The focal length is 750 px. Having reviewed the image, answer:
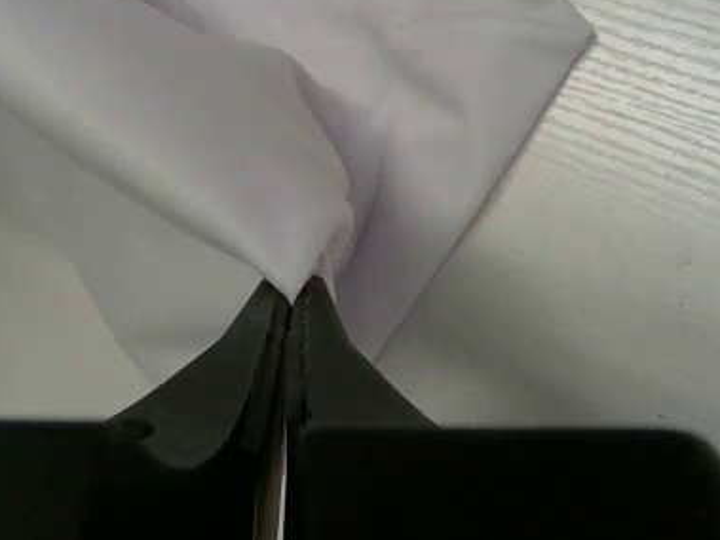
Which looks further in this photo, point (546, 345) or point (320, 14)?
point (320, 14)

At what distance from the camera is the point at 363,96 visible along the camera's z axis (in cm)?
28.1

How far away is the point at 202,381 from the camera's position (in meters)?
0.091

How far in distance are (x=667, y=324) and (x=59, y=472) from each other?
24.8cm

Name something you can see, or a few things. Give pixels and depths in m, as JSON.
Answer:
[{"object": "shirt", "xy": [365, 31], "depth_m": 0.282}]

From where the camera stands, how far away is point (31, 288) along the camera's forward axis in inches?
14.14

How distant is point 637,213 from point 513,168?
4.4 centimetres

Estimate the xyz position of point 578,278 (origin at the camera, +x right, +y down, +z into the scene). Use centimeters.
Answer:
(7.5, 0.3, 26.2)

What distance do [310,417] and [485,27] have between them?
21.9 cm

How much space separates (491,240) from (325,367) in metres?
0.184

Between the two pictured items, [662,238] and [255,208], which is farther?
[662,238]

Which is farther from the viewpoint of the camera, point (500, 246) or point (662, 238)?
point (500, 246)

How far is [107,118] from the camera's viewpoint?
0.149 metres

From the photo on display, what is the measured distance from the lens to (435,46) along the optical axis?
27.4 cm

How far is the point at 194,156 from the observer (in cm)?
14.6

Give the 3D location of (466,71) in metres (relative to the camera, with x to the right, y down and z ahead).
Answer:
(0.039, -0.073, 0.270)

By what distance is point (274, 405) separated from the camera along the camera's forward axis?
85 mm

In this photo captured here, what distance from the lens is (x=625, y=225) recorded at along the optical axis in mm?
254
